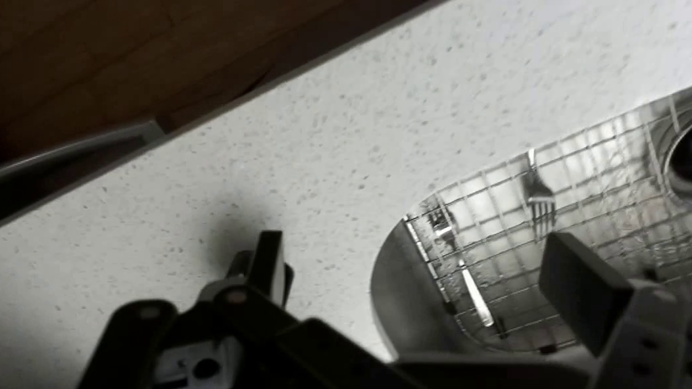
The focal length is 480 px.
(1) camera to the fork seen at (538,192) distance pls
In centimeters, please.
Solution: Approximately 53.4 cm.
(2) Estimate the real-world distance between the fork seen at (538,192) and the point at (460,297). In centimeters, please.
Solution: Around 16.1 cm, point to point.
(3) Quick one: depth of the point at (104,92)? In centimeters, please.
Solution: The camera is 123.7 cm from the point at (104,92).
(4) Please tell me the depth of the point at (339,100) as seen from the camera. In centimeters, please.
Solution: Close to 28.0 cm.
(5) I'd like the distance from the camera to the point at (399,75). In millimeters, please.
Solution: Estimated at 273 mm.
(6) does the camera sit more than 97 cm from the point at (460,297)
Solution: no
